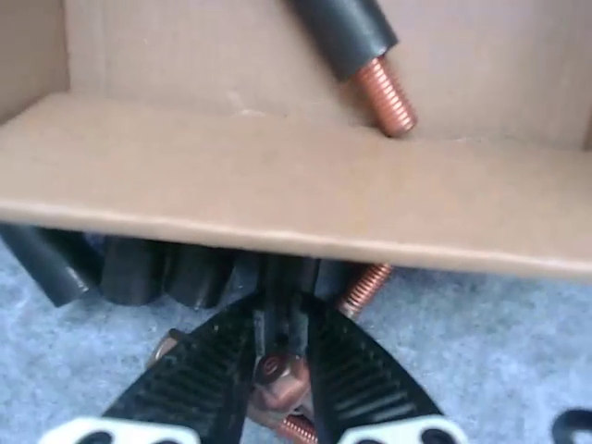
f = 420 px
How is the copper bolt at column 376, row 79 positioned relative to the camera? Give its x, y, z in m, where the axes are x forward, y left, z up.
(0.103, -0.017, 0.035)
